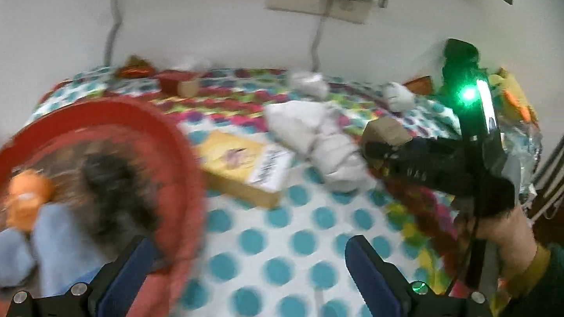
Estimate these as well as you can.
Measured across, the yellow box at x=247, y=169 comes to 2.3 inches.
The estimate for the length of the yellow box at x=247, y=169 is 3.3 inches.
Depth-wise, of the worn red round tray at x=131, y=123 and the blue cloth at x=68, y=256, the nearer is the blue cloth.
